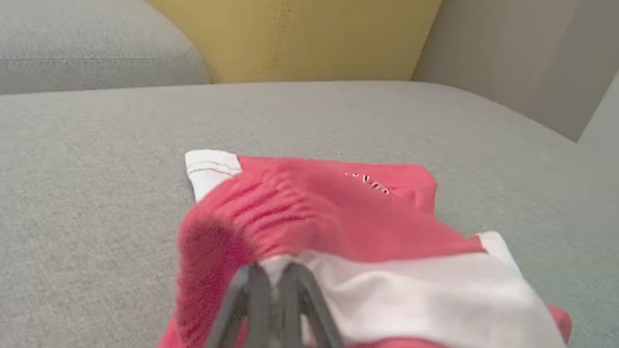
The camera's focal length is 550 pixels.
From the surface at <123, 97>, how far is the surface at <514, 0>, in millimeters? 575 mm.
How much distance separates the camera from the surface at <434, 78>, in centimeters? 88.4 cm.
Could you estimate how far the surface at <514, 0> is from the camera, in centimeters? 78.5 cm.
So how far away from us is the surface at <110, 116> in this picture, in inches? 15.1 in.
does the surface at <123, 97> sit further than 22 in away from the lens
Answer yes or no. No.
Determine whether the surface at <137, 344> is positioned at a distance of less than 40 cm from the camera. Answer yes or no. Yes.
